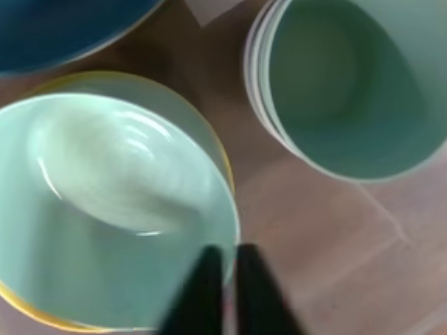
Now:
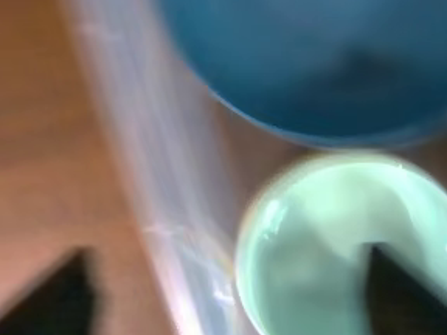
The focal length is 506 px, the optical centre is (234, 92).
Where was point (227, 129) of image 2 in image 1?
out of view
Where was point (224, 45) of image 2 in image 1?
out of view
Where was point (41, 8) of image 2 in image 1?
out of view
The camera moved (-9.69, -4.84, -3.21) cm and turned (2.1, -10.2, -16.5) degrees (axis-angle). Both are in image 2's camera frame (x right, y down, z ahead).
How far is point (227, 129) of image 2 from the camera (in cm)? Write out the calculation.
Same point in image 1: out of view, so can't triangulate
Depth ≈ 33.3 cm
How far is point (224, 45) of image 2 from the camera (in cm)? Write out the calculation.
Same point in image 1: out of view, so can't triangulate
Depth ≈ 28.8 cm
